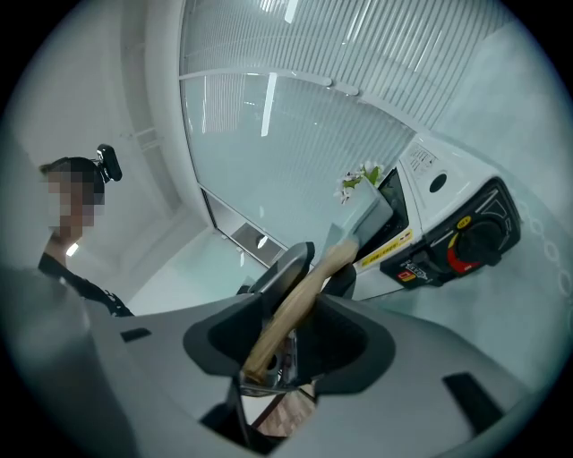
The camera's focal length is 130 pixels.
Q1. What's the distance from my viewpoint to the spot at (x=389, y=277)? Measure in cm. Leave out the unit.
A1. 12.6

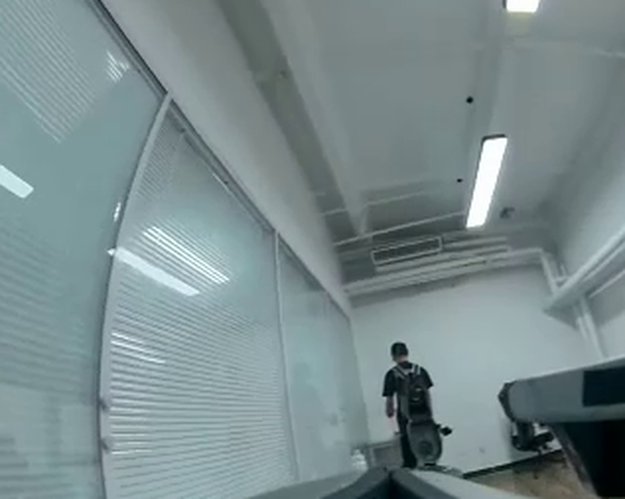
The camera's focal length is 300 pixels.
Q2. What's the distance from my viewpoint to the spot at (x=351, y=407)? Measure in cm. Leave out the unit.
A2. 261.9

